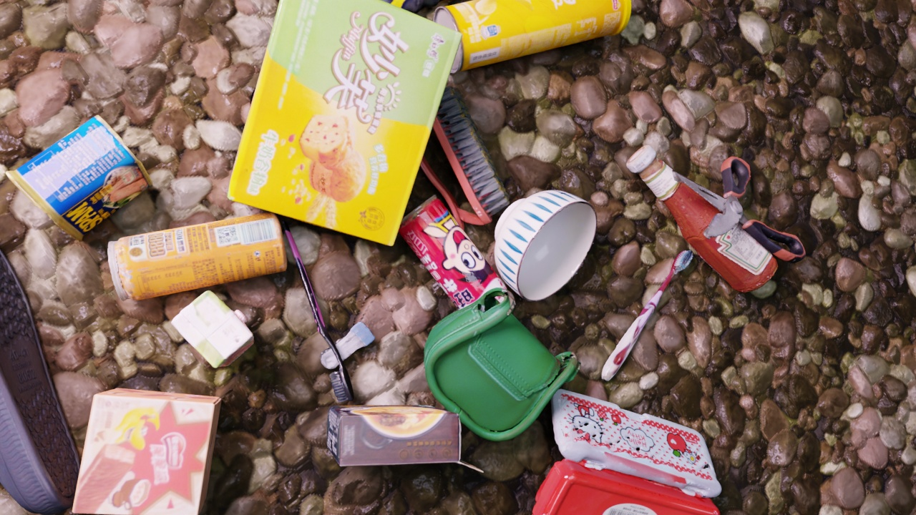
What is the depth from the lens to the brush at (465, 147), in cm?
68.3
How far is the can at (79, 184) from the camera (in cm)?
56.4
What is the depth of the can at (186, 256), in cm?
60.1
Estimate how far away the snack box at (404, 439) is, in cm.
60.1
